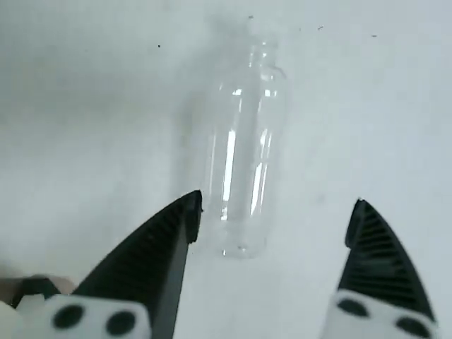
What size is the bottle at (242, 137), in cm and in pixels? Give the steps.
Physical size ≈ 13.4 cm
Edges: (229, 255), (254, 36)
Size in pixels = √((254 - 229)² + (255 - 36)²) = 220 px
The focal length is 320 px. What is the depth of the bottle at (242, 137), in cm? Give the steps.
Depth = focal length × physical size / size in pixels = 320 × 13.4 / 220 = 19.5 cm
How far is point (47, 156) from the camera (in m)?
0.168
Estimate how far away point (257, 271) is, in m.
0.214
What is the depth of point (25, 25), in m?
0.153
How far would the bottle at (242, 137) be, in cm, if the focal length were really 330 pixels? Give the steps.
Depth = focal length × physical size / size in pixels = 330 × 13.4 / 220 = 20.1 cm
